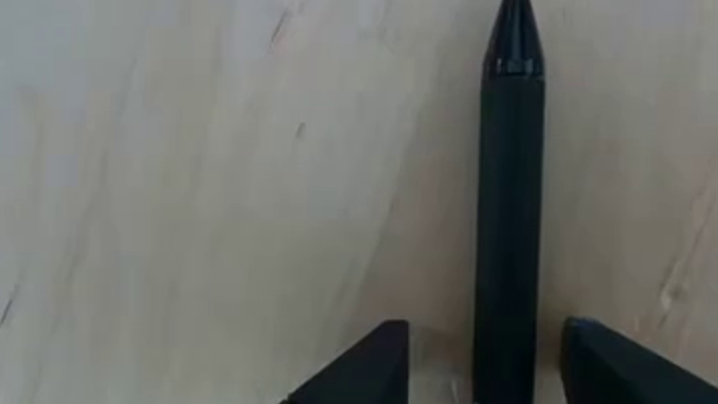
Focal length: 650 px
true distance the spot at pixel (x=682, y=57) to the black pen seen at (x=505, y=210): 0.043 m
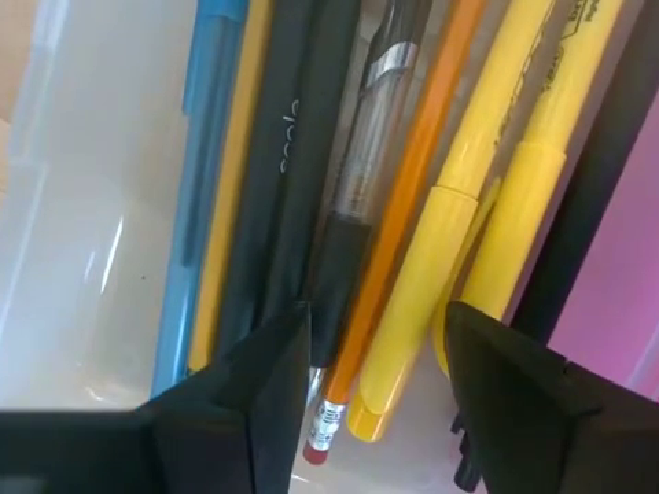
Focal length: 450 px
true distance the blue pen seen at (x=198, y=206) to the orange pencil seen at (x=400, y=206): 0.048 m
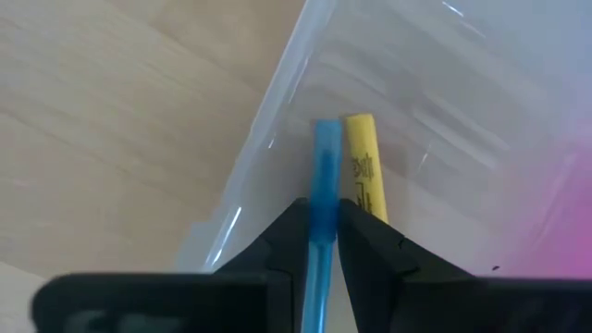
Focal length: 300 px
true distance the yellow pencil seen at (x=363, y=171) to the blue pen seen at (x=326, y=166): 0.013 m
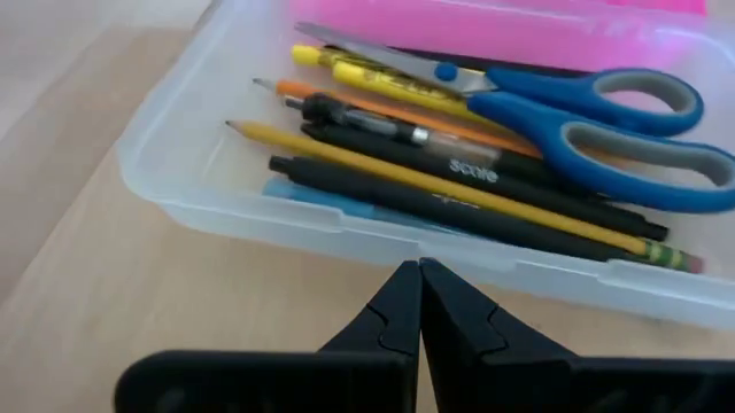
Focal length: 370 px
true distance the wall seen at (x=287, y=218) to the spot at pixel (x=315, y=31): 0.114 m
